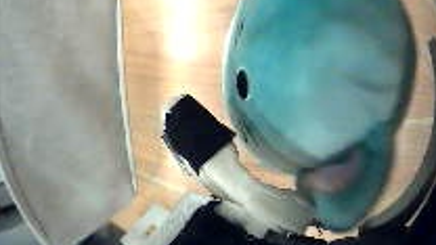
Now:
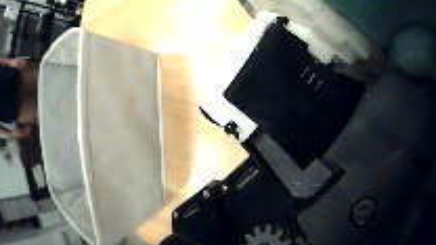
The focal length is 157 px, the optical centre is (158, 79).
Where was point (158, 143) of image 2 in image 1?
[119, 116]
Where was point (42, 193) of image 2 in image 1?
hidden
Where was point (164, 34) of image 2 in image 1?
out of view
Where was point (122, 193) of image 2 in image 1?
[67, 188]
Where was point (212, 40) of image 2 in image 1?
out of view
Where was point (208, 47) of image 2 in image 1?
out of view
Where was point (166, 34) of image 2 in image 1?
out of view
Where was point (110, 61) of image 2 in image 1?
out of view
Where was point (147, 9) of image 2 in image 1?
out of view
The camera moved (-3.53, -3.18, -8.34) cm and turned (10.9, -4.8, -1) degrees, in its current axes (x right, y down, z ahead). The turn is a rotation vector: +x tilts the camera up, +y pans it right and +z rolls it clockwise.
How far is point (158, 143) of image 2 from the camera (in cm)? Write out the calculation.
Match in image 1: (119, 116)
Lens distortion: small
Corrected for the turn = (119, 116) rotated by (-10.9, 4.8, 1) degrees = (130, 148)
Shift in x = 130 - 158 = -28 px
Pixels from centre = 130 - 158 = -28 px
Depth = (focal length · move right - pixels from centre · move ahead) / shift = (157 · (-3.53) - (-28) · (-8.34)) / (-28) = (-554.21 - 233.52) / (-28) = -787.73 / (-28) = 28.1 cm
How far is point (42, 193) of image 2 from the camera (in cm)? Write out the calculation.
Match in image 1: hidden, so can't triangulate
Depth by eye ≈ 168.5 cm
